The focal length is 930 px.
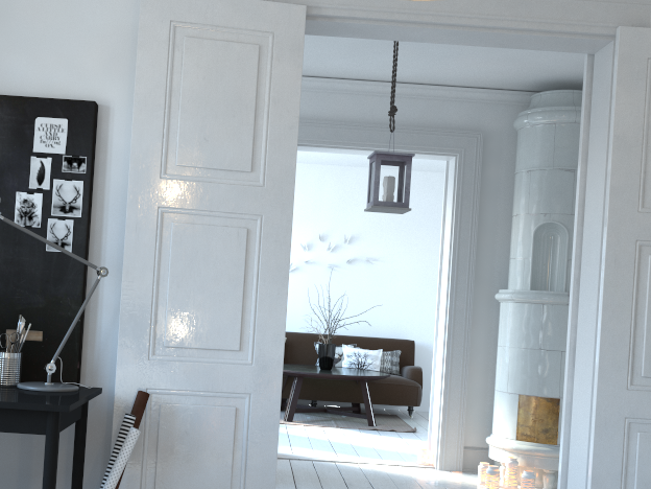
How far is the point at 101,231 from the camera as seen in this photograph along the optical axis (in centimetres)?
376

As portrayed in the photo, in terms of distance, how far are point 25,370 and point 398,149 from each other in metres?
3.90

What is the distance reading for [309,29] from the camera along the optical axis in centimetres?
403

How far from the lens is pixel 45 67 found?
379 cm

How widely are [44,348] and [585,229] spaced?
7.73ft

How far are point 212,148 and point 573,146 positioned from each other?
3513mm

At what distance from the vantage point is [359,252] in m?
10.9

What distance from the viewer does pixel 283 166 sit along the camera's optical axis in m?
3.76

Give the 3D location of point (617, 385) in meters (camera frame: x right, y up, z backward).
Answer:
(1.18, -0.57, -3.80)

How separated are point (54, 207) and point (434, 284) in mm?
7651

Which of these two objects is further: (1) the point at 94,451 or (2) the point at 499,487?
(2) the point at 499,487

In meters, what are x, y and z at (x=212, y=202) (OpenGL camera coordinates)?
(-0.45, 0.17, -3.68)

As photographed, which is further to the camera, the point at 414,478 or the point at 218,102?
the point at 414,478

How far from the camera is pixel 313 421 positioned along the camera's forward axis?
9.11m

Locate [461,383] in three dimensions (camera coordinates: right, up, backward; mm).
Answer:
(998, -1026, -6836)

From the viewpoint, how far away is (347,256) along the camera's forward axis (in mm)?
10887

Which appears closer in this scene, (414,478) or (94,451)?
(94,451)

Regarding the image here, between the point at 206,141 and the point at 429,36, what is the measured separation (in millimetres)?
1085

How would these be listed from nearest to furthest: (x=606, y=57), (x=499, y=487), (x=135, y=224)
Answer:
(x=135, y=224) < (x=606, y=57) < (x=499, y=487)

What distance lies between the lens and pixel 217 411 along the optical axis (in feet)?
11.9

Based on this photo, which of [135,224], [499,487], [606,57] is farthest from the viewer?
[499,487]

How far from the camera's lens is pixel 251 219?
3723 mm

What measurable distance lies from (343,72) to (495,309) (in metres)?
2.06
